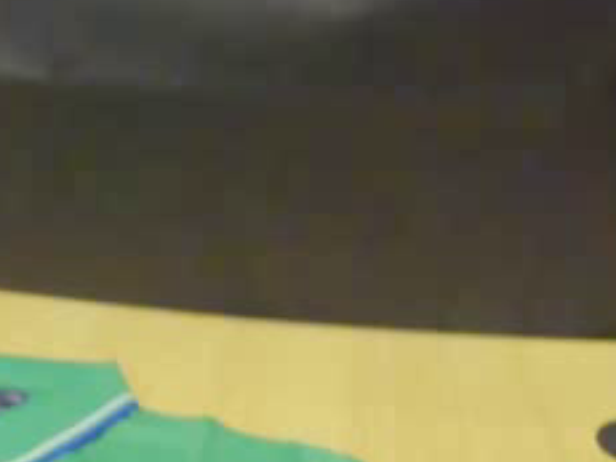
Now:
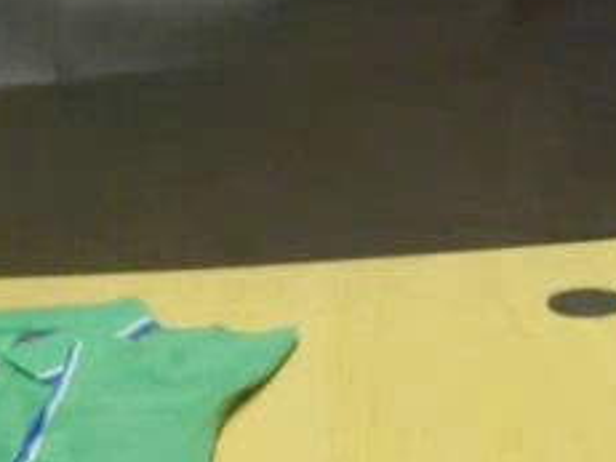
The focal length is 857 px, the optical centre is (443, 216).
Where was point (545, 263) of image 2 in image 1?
[582, 359]
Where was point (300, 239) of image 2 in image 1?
[306, 302]
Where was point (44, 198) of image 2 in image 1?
[12, 213]
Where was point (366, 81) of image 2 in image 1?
[423, 138]
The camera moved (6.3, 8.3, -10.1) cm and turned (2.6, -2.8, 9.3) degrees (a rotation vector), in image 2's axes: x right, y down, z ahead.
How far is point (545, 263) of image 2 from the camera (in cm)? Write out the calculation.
Same point in image 1: (582, 359)
Lens distortion: too large to triangulate
Depth by eye: about 64.4 cm
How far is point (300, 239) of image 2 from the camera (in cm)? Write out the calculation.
Same point in image 1: (306, 302)
Lens distortion: too large to triangulate
Depth by eye: about 67.4 cm
